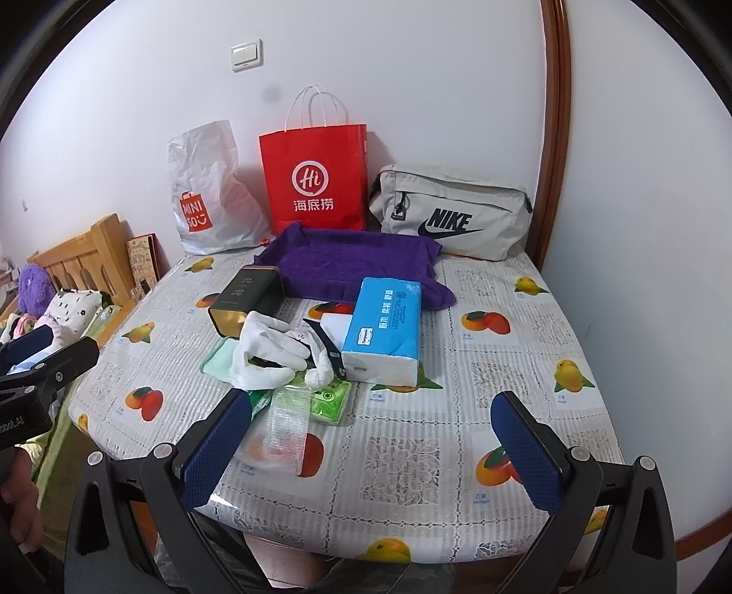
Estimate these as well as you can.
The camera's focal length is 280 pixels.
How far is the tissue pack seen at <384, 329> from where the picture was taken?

Around 339 millimetres

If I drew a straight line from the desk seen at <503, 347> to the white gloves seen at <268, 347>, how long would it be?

Around 326 millimetres

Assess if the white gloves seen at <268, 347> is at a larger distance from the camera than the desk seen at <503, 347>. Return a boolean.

False

